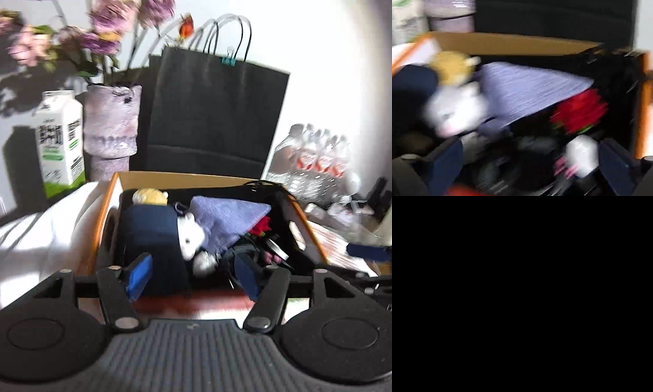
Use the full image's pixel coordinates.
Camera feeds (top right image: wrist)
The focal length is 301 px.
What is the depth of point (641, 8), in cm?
47.6
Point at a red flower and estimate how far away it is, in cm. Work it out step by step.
Position in the image: (581, 110)
Edges: (555, 124), (605, 101)
Size in the image = √((605 − 555)² + (124 − 101)²) = 55 px
True size ≈ 6.1 cm
Distance from the camera = focal length × true size ÷ size in the image = 301 × 6.1 ÷ 55 = 33.4 cm
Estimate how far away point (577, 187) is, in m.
0.26
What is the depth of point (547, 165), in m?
0.29
